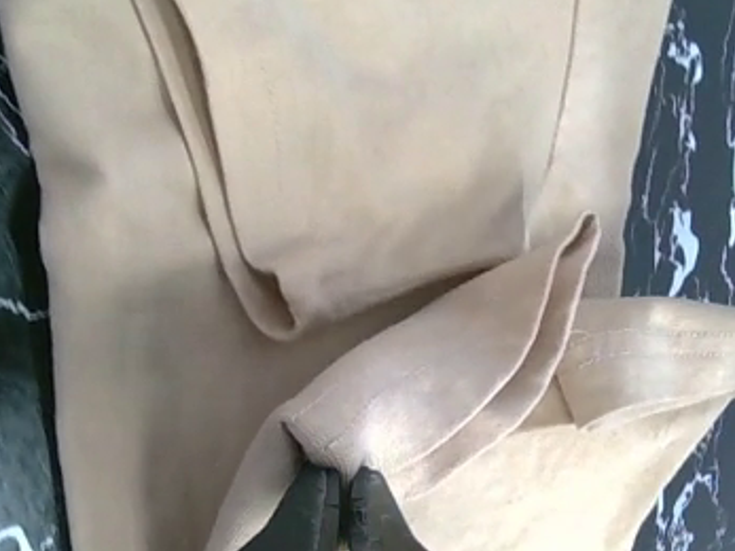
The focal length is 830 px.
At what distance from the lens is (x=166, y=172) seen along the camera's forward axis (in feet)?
0.577

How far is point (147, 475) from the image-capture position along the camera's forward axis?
0.602 feet

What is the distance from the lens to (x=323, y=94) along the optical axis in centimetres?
19.7

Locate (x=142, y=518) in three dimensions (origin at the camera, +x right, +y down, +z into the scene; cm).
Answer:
(-5.2, 5.6, 18.4)

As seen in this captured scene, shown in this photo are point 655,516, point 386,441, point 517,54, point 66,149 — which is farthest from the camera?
point 655,516

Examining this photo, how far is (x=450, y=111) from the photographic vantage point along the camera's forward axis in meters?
0.227

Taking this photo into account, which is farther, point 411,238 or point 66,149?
point 411,238

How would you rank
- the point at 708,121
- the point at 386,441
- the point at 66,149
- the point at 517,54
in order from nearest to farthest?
the point at 386,441
the point at 66,149
the point at 517,54
the point at 708,121

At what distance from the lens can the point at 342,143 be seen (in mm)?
202

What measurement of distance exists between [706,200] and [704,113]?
0.129 ft

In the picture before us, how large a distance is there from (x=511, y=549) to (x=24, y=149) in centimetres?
19.3

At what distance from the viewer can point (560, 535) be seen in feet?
0.933

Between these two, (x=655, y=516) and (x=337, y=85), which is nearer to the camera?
(x=337, y=85)

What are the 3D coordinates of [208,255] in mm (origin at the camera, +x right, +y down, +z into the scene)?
(-36, -4, 186)

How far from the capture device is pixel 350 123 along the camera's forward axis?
0.204m

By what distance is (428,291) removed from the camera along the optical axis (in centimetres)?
22.5

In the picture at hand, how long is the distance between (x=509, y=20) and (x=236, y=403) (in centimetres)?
13.3

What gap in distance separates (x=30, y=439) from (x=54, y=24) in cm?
8.3

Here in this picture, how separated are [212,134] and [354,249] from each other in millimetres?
47

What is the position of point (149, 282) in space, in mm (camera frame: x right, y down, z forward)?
(-47, 2, 178)

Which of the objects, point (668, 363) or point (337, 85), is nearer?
point (337, 85)

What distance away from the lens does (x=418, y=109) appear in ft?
0.719
